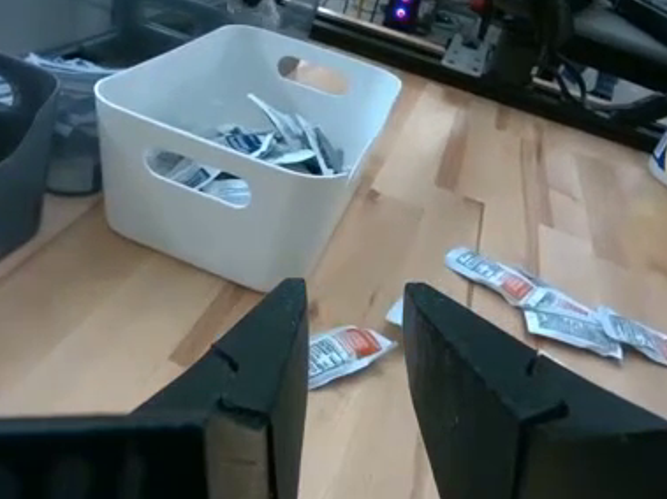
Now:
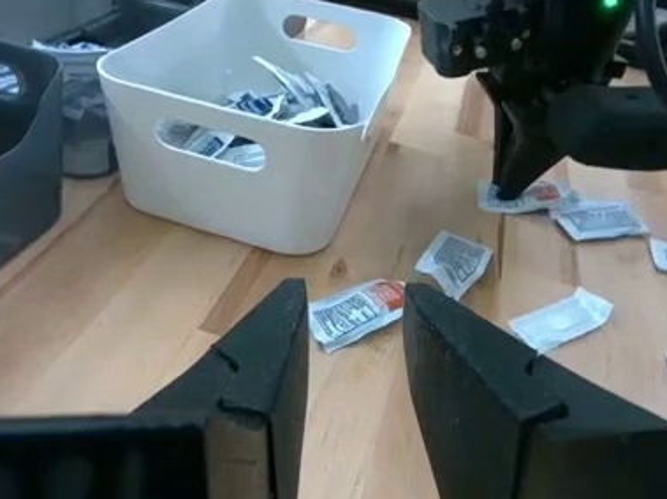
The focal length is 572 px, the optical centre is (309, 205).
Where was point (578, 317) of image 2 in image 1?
hidden
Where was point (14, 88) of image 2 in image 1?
[6, 98]
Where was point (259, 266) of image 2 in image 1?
[233, 300]
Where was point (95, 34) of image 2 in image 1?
[92, 52]
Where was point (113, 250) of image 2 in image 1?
[88, 271]
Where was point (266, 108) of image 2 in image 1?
[255, 145]
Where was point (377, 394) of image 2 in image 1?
[338, 440]
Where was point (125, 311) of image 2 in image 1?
[95, 335]
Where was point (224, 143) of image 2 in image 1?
[210, 175]
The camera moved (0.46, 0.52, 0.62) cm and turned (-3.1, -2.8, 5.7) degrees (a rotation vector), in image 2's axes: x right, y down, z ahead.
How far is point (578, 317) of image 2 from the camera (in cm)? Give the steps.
Match in image 1: hidden, so can't triangulate
Depth by eye ~ 28.5 cm
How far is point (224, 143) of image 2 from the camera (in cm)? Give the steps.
Match in image 1: (210, 175)
Lens distortion: small
Without the rotation = (210, 175) rotated by (3.1, 2.8, -5.7) degrees = (234, 153)
Shift in x = 234 - 224 = 10 px
Pixels from centre = 234 - 309 = -75 px
Depth = (focal length * move right - pixels from centre * move ahead) / shift = (572 * 0.46 - (-75) * 0.62) / 10 = (263.12 - (-46.5)) / 10 = 309.62 / 10 = 31.0 cm
